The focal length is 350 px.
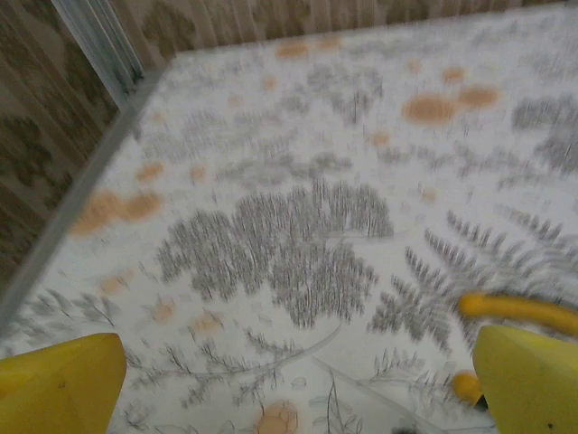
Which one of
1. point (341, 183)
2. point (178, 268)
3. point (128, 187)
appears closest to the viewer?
point (178, 268)

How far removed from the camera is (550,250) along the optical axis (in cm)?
19.1

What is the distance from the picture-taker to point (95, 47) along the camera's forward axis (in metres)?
0.414

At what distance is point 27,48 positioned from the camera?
34.4 centimetres

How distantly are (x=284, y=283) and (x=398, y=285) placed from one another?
0.065 meters

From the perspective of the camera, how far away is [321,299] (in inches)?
7.73

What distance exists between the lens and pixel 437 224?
0.214 metres

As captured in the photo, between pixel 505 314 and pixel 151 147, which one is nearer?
pixel 505 314

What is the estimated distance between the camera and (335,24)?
40.7 centimetres

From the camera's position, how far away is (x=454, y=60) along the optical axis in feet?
1.057

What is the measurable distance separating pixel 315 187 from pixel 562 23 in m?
0.298

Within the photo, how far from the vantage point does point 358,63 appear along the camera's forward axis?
1.140 ft

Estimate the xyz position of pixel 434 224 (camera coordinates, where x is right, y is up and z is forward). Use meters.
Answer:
(0.087, -0.004, 0.214)

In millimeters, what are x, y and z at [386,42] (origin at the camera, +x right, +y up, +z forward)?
(98, 182, 364)

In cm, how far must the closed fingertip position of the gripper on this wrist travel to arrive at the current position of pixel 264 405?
9.3

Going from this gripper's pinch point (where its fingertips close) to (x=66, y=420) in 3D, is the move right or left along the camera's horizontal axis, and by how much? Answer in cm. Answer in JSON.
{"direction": "left", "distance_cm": 4.9}

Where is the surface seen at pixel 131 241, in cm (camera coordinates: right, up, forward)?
(-11.4, -1.7, 24.9)

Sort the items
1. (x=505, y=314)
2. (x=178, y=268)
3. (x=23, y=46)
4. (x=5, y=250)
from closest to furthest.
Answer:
1. (x=505, y=314)
2. (x=178, y=268)
3. (x=5, y=250)
4. (x=23, y=46)

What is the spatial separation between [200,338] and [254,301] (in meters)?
0.036

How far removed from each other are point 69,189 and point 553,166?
0.432 metres

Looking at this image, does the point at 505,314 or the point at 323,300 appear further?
the point at 323,300

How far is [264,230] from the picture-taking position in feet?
0.772

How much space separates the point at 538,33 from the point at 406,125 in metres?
0.179

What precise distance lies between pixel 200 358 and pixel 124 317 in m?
0.060

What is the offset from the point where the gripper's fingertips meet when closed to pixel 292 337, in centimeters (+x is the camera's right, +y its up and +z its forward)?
(-0.2, -2.9, 9.2)

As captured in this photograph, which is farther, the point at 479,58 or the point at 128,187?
the point at 479,58

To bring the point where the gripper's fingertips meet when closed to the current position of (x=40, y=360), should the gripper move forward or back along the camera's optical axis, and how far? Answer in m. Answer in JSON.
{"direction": "back", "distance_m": 0.018}
